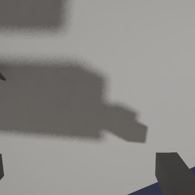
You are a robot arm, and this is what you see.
Prompt: what is distance between the spot at pixel (171, 37) and the spot at pixel (60, 167)
Options: 10.4 in | 5.5 in
Response: 5.5 in

Prompt: So how far is the spot at pixel (18, 177) from the spot at pixel (98, 50)?
Options: 1.7 in | 0.9 in | 3.1 in | 5.8 in
Response: 5.8 in

Prompt: Please determine how far apart the spot at pixel (167, 80) and the spot at pixel (4, 10) are.
Options: 4.8 in | 7.1 in
Response: 4.8 in

Prompt: What is the distance between the camera and the spot at pixel (167, 80)?
Options: 5.3 in | 9.9 in
Response: 5.3 in

Prompt: depth check: the spot at pixel (1, 115) vs the spot at pixel (98, 50), which is farther
Options: the spot at pixel (1, 115) | the spot at pixel (98, 50)
Response: the spot at pixel (1, 115)

